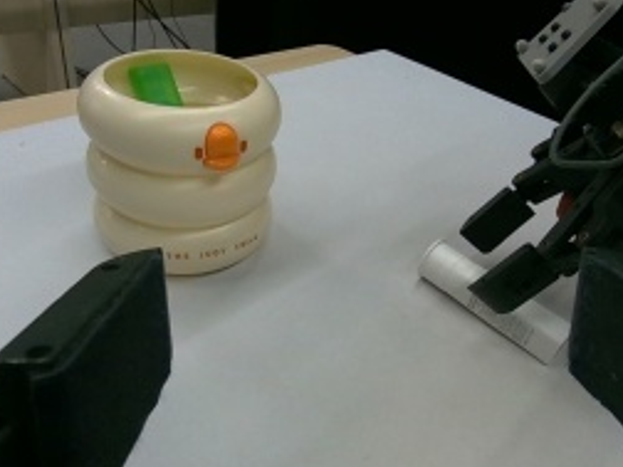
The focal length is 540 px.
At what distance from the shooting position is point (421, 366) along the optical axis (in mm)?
268

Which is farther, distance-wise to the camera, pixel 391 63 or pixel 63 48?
pixel 63 48

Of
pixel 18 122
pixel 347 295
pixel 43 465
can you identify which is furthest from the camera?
pixel 18 122

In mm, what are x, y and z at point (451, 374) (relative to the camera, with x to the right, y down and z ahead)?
(70, 71, 267)

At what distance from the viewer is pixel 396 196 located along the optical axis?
39.9cm

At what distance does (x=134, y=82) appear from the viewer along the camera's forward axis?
299 millimetres

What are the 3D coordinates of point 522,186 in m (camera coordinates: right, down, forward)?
(0.122, -0.027, 0.305)

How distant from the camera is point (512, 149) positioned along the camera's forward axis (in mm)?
489

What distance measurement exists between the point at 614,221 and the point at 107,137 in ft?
0.75

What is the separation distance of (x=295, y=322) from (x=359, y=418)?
0.06 metres

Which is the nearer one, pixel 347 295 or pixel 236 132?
pixel 236 132

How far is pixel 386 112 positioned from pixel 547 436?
0.35 metres

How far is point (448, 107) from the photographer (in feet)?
1.80

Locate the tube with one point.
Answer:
(458, 273)

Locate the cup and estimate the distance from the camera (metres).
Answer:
(179, 159), 0.249 metres

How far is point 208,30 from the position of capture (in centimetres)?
194.9

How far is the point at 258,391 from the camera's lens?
0.24 m

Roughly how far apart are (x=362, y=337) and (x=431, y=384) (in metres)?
0.04

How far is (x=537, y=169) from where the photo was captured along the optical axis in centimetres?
29.7
